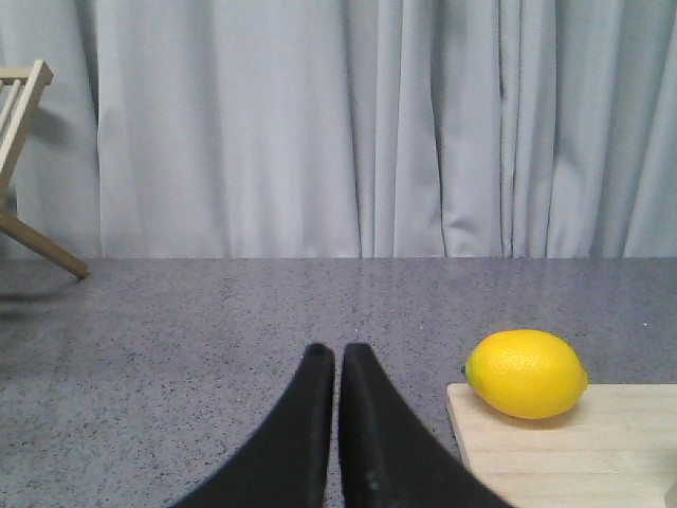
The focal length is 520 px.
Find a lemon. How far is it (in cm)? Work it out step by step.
Pixel: (527, 373)
Opposite edges: (498, 409), (556, 337)
Size in pixels = √((556 - 498)² + (409 - 337)²) = 92 px
Actual size ≈ 7.1 cm
Distance = focal length · actual size / size in pixels = 520 · 7.1 / 92 = 40.1 cm
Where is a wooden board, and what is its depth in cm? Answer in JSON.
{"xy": [605, 454], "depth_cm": 37.6}
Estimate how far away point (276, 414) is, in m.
0.08
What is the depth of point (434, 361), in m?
0.52
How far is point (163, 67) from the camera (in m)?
0.67
